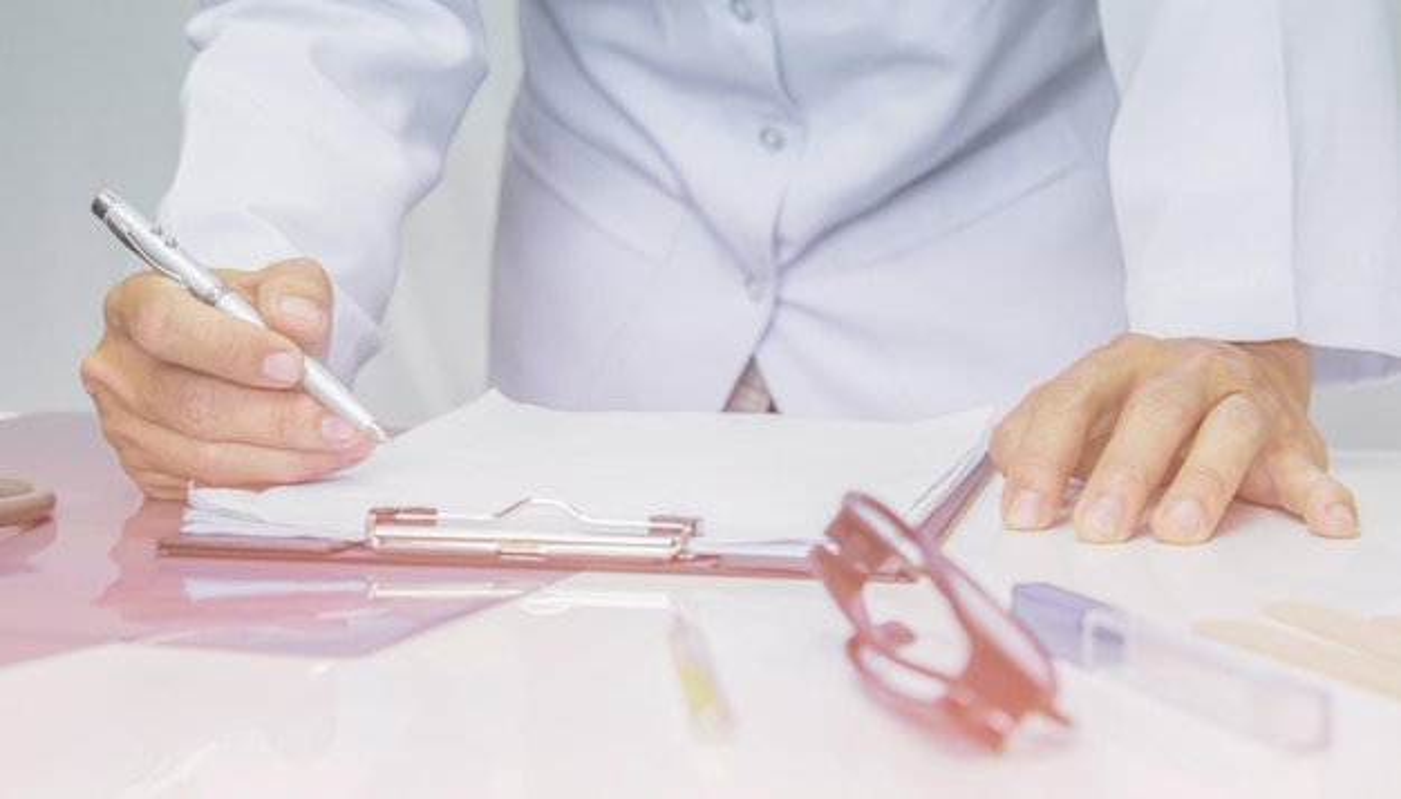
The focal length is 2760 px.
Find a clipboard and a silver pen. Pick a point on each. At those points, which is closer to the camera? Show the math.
Clipboard: pixel (553, 540), depth ≈ 86.4 cm
Silver pen: pixel (222, 301), depth ≈ 98.7 cm
Compare the depths: 86.4 < 98.7
Closer: clipboard
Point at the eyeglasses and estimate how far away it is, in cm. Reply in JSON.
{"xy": [945, 643], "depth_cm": 75.4}
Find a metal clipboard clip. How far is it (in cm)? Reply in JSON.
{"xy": [531, 533], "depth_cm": 86.9}
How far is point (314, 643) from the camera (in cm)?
76.9
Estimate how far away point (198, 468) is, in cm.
99.5
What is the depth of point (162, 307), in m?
0.991
